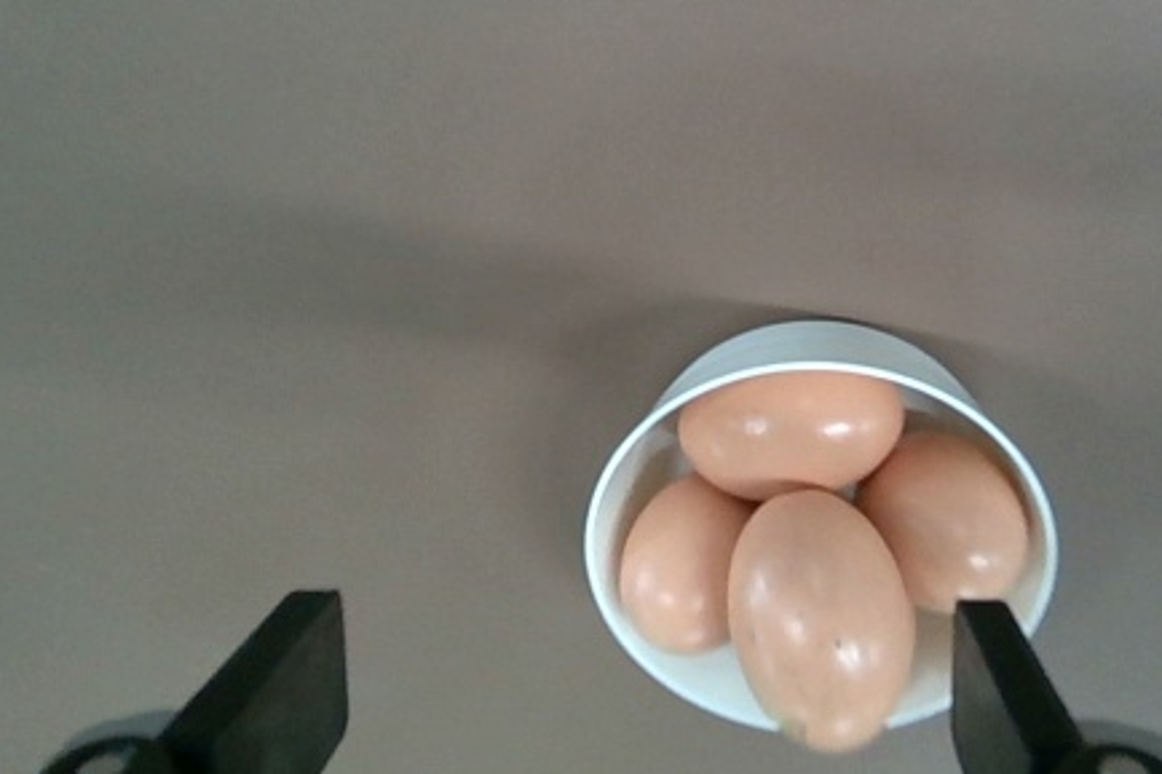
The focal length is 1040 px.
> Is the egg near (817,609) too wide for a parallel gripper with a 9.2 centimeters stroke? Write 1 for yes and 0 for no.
0
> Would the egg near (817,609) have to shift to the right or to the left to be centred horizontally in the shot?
Left.
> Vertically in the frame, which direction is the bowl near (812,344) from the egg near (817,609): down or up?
Up.
